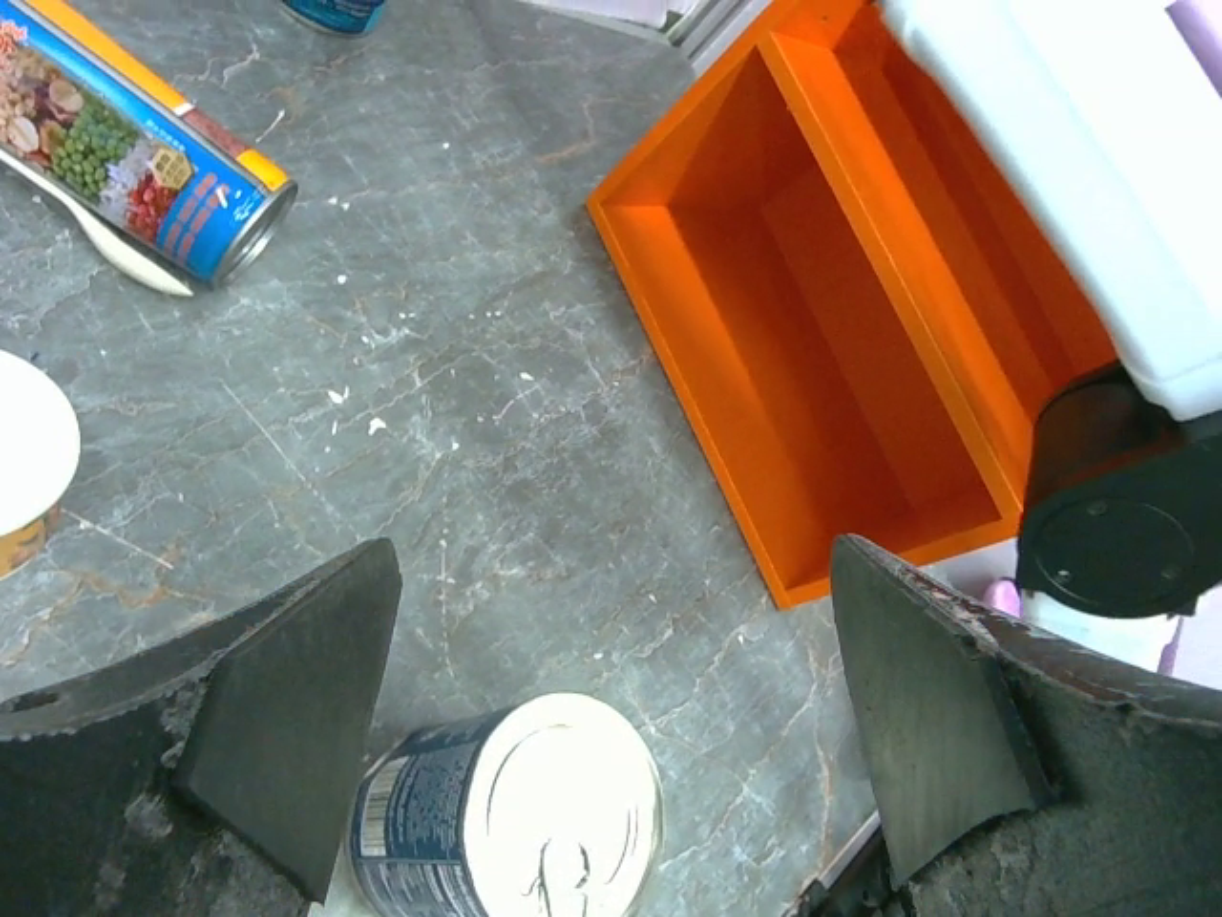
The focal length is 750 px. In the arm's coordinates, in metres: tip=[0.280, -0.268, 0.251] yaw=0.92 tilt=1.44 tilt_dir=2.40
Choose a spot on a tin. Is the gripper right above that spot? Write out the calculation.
Tin: pixel (90, 115)
Going straight down, the gripper lands at: (277, 733)
Gap right in the image ≈ -0.142 m
Gap up in the image ≈ 0.219 m
Image right, in the arm's axes = (cos(yaw), sin(yaw)) = (cos(0.92), sin(0.92)) = (0.606, 0.796)
Image up, in the arm's axes = (-sin(yaw), cos(yaw)) = (-0.796, 0.606)
Move = gap right * image right + gap up * image up = -0.142 * (0.606, 0.796) + 0.219 * (-0.796, 0.606) = (-0.260, 0.020) m
New position = tip + move = (0.280, -0.268) + (-0.260, 0.020) = (0.020, -0.248) m
Distance to move = sqrt((-0.260)^2 + 0.020^2) = 0.261 m
Lined up (within 0.02 m)? 0.261 >= 0.02, so no
